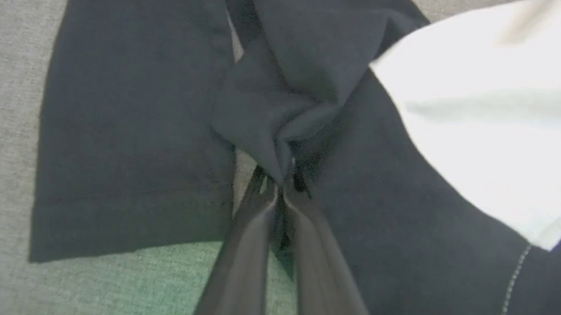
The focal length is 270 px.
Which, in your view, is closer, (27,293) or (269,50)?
(27,293)

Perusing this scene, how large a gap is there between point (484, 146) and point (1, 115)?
9.14 inches

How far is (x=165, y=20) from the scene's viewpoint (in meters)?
0.144

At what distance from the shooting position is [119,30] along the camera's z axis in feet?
0.441

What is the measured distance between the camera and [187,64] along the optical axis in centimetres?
14.1

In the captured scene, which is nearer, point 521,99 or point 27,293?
point 27,293

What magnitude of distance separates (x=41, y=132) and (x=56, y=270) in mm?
56

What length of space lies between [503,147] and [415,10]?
0.301 ft

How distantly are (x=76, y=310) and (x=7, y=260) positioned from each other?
0.104 feet

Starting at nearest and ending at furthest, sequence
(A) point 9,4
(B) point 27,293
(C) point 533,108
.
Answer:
1. (B) point 27,293
2. (A) point 9,4
3. (C) point 533,108

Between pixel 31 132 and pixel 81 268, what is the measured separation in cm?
6.0

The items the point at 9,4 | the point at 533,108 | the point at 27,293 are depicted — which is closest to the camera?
the point at 27,293

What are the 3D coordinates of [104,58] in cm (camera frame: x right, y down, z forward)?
(-8.7, -4.9, 12.7)

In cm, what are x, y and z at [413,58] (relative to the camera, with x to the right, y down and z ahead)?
(7.6, -5.7, 15.4)

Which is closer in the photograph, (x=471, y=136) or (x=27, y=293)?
(x=27, y=293)

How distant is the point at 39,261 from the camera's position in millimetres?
96

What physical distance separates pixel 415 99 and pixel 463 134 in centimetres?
3.3

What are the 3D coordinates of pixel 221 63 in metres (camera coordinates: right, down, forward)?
(-0.033, -0.052, 0.146)

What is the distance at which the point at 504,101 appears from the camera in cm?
15.0

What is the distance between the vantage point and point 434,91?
0.495ft

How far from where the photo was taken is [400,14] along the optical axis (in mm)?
156

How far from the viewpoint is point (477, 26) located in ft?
0.516

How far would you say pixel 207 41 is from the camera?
14.7 centimetres
